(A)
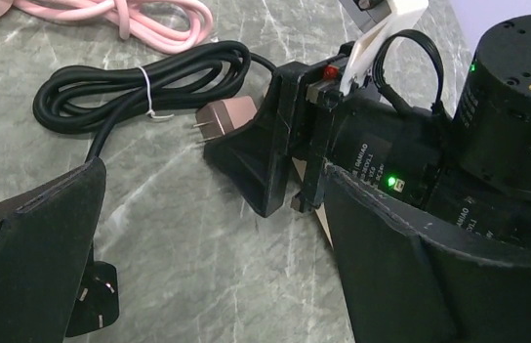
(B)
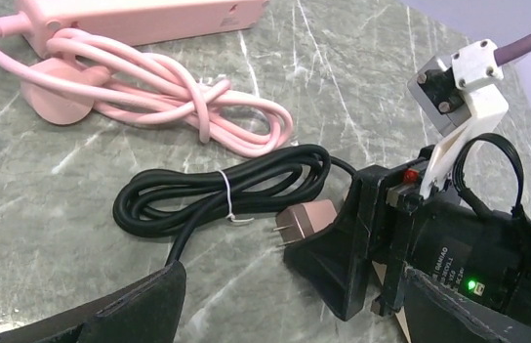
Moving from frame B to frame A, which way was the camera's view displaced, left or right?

right

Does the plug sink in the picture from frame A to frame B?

yes

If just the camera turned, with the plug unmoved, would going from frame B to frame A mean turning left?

no

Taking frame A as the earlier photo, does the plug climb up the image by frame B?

no

